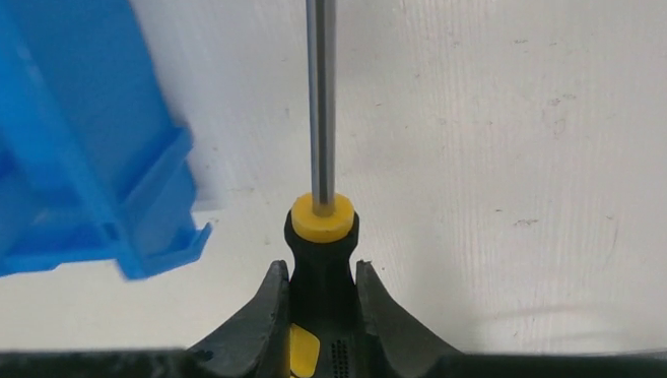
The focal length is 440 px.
Question: What's the as-the-crow-flies distance from the surface at (555, 341) to the screwdriver near (321, 242)? Tell me briefly.
Answer: Roughly 366 mm.

Question: Quick one: depth of the surface at (625, 336)? Tell me briefly.
Answer: 387 mm.

Question: how far between the surface at (4, 40) and the surface at (625, 336)
Tell me briefly.
Answer: Best guess: 484 mm.

Question: distance the surface at (410, 276) and the surface at (144, 87)
Tell me briefly.
Answer: My estimate is 243 mm.

